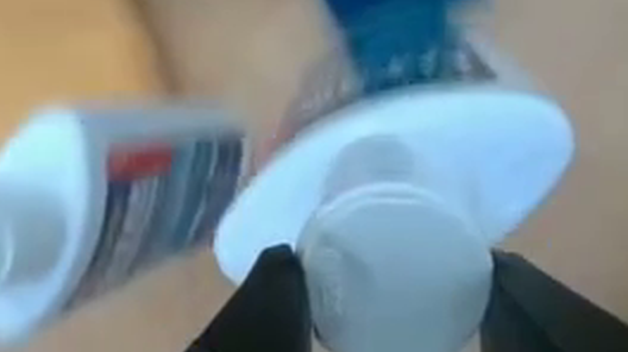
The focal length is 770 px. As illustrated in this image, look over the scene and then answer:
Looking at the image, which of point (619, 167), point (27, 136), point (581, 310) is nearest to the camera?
point (581, 310)

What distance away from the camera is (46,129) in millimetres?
211

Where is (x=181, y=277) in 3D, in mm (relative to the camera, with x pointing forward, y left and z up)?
(354, 60, -46)

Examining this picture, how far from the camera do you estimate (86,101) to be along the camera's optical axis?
322 mm

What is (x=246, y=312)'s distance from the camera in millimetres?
84

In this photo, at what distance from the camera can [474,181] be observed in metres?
0.12

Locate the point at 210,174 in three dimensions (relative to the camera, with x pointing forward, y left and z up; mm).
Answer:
(297, 39, 1)

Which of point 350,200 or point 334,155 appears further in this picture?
point 334,155

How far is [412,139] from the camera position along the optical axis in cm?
11.9

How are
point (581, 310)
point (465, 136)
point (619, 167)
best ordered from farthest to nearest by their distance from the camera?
point (619, 167)
point (465, 136)
point (581, 310)

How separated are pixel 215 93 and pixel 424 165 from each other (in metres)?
0.24

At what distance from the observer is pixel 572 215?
1.048 ft

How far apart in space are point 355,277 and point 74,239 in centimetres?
12.2

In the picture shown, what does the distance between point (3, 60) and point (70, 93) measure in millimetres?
35

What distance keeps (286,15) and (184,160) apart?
10.0 centimetres

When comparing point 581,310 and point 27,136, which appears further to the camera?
point 27,136

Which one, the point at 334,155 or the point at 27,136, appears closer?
the point at 334,155

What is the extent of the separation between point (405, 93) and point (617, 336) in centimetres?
5.5

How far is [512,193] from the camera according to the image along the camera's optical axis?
0.422 ft

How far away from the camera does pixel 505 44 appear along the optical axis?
32.2cm

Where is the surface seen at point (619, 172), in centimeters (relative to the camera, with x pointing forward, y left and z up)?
(31.5, -12.7, 0.2)

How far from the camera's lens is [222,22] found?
34.4 cm

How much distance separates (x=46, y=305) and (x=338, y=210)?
129mm
